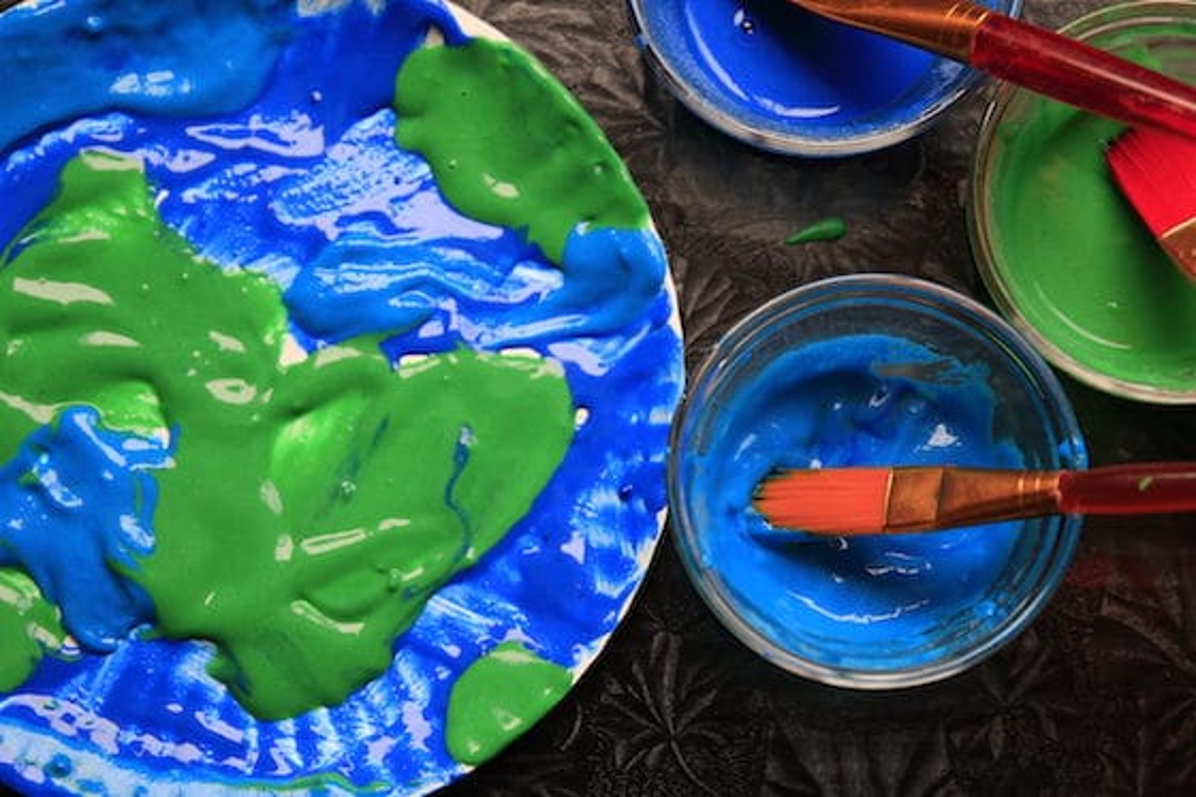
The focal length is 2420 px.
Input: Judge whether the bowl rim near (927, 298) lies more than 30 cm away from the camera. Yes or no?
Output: yes
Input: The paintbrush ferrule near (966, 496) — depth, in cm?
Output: 50.8
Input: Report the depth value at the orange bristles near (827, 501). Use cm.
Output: 52.1
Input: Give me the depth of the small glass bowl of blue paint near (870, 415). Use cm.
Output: 54.1
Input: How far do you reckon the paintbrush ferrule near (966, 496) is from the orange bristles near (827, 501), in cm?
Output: 3.1
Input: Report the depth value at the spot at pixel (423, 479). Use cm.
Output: 53.6
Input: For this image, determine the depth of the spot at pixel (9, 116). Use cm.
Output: 52.4
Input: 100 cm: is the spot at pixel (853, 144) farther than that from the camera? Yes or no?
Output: no
